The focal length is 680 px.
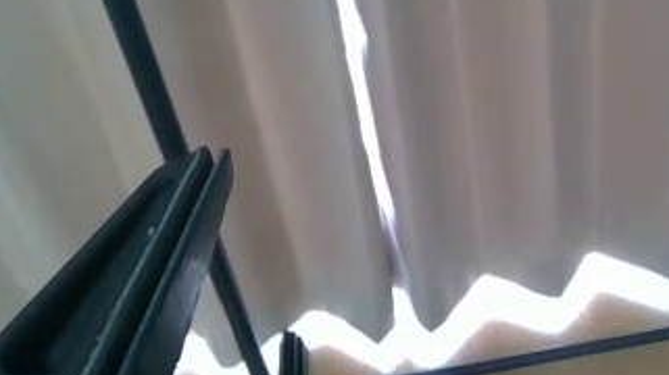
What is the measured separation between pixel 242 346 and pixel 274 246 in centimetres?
24.0

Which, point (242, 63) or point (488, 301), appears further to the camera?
point (488, 301)

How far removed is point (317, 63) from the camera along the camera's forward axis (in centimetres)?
75.6

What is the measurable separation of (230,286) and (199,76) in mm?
242

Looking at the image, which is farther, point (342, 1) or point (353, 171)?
point (353, 171)

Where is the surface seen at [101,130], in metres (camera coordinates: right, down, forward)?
(-0.275, -0.069, 0.858)

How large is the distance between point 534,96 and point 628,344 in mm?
387

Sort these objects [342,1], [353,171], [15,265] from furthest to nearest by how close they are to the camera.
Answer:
1. [15,265]
2. [353,171]
3. [342,1]

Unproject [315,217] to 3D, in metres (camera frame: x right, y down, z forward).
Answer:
(-0.024, 0.039, 0.921)

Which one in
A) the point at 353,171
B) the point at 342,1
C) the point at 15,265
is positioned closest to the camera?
the point at 342,1

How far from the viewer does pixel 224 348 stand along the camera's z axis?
40.16 inches

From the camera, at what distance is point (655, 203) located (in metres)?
0.899

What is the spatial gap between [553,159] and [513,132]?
0.064 metres

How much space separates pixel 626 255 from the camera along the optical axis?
0.977 m

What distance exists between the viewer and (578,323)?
0.962 m

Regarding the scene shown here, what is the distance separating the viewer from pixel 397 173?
0.843 metres

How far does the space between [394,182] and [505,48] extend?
21.1cm

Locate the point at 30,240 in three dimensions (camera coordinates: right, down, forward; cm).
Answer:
(-37.9, 6.7, 91.4)

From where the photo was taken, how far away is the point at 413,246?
914 mm

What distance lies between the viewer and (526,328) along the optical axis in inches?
38.45

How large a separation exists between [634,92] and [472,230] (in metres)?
0.285

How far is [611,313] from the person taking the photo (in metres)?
0.961

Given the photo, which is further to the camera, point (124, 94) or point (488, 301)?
point (488, 301)
